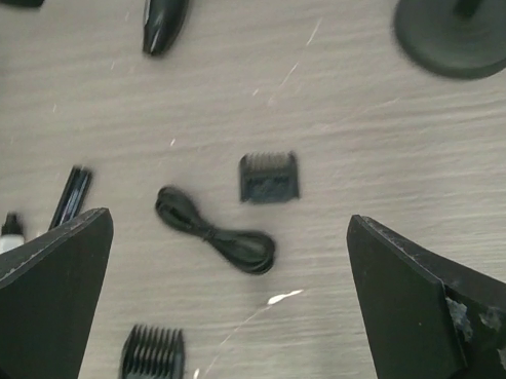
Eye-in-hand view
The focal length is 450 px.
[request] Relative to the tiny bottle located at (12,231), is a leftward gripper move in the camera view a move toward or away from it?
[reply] toward
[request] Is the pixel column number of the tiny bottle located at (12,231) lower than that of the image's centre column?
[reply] yes
